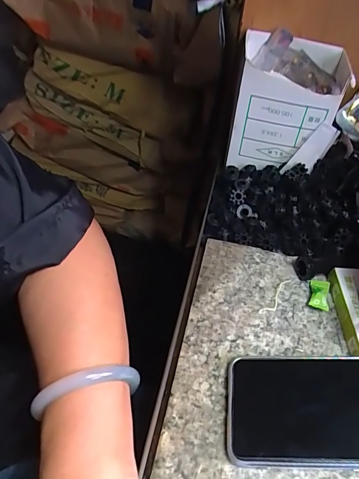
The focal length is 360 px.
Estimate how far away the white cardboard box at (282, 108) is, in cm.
43.9
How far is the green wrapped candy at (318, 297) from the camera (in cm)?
34.5
